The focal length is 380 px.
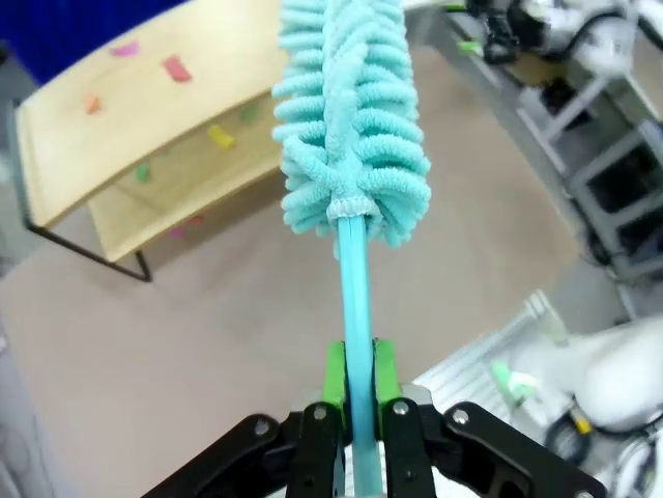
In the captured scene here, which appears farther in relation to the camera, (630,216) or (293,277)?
(630,216)

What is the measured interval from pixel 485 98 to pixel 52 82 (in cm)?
215.8

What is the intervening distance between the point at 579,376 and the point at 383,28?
0.69 m

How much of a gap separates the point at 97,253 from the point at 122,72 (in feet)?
1.37

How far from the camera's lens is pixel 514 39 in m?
0.51

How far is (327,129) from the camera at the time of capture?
12.2 centimetres

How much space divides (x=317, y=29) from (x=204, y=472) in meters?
0.16

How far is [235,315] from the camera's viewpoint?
25.21 inches

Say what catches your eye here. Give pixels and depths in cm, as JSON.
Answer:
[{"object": "shelf", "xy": [135, 135], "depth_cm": 33.8}]

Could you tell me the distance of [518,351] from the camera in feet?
2.60

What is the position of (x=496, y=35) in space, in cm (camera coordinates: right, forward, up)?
(27.7, 52.2, 37.3)

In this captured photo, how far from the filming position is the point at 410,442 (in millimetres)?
89

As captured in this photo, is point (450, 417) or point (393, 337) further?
point (393, 337)

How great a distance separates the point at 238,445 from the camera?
0.307 feet

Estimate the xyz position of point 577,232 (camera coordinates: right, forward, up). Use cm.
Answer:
(138.4, 182.5, 12.7)

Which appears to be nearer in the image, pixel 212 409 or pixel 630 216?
pixel 212 409

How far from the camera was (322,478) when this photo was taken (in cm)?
8.0

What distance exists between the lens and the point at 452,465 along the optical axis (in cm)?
9.5
